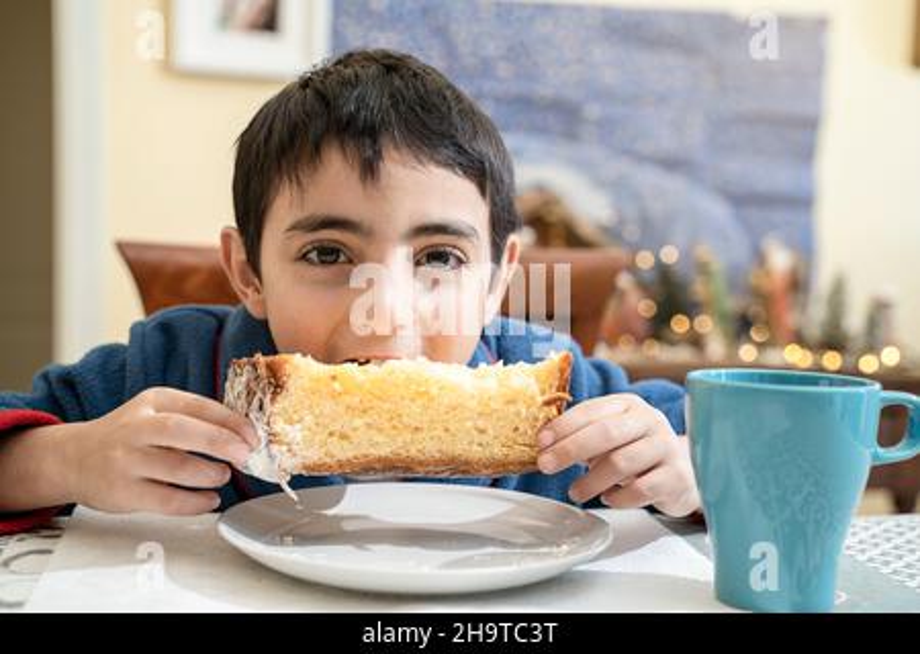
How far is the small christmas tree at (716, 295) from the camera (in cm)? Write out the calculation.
Edges: (708, 245), (715, 358)
Actual span: about 34.1 cm
Apparent span = sqrt((715 - 708)^2 + (358 - 245)^2) = 113 px
Focal length: about 980 px
Depth = focal length * actual span / apparent span = 980 * 34.1 / 113 = 295.7 cm
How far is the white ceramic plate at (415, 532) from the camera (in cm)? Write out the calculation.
Edges: (218, 532), (613, 532)
Actual span: about 29.7 cm
Apparent span = 613 - 218 = 395 px
Depth = focal length * actual span / apparent span = 980 * 29.7 / 395 = 73.7 cm
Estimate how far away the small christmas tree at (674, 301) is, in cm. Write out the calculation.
Edges: (672, 265), (666, 340)
Actual span: about 22.5 cm
Apparent span = sqrt((672 - 666)^2 + (340 - 265)^2) = 75 px
Depth = focal length * actual span / apparent span = 980 * 22.5 / 75 = 294.0 cm
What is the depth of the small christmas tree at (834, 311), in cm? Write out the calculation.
Edges: (838, 272), (838, 351)
Actual span: about 23.7 cm
Apparent span = 351 - 272 = 79 px
Depth = focal length * actual span / apparent span = 980 * 23.7 / 79 = 294.0 cm
